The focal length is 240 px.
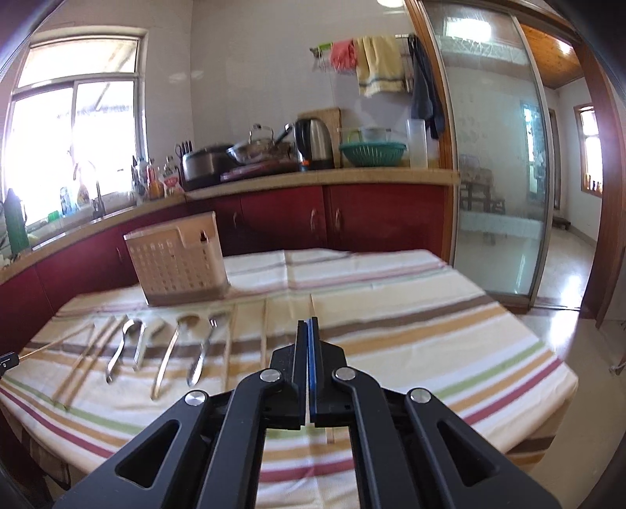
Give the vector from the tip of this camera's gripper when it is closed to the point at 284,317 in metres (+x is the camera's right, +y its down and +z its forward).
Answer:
(-0.031, 0.034, 0.210)

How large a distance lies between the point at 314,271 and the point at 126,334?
38.1cm

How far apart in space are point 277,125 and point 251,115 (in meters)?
0.226

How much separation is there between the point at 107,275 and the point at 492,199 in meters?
1.901

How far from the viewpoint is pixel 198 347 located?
290mm

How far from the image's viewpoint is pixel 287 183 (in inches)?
30.11

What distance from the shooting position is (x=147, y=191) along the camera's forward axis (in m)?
1.195

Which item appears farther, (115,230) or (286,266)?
(115,230)

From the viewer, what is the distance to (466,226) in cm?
114.3

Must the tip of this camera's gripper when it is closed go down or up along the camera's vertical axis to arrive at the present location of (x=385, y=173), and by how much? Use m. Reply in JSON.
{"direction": "up", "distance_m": 0.305}

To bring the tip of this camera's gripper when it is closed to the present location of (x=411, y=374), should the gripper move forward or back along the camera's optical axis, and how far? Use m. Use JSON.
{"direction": "forward", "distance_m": 0.087}

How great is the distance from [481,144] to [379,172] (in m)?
0.896

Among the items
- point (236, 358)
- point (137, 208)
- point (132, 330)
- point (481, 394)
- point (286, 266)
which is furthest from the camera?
point (137, 208)

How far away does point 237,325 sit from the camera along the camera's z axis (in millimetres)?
334

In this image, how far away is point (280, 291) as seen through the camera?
0.412 m

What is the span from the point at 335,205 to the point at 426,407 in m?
0.723

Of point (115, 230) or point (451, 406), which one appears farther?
point (115, 230)

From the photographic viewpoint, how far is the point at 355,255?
542 mm

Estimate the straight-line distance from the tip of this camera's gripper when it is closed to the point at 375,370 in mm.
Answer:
145

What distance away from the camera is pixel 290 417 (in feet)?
0.200

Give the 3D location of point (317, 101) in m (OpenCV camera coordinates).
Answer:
(0.065, -0.934, 1.112)

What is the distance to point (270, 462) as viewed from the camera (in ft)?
0.477

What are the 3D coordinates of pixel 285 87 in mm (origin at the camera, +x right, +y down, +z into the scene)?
(-122, -1094, 1143)

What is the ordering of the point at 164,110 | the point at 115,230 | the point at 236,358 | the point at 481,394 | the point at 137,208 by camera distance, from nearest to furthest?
1. the point at 481,394
2. the point at 236,358
3. the point at 115,230
4. the point at 137,208
5. the point at 164,110

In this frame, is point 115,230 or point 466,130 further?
point 466,130

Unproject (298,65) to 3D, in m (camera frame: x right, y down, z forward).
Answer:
(-0.041, -1.201, 1.043)

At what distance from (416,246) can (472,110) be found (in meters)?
0.978
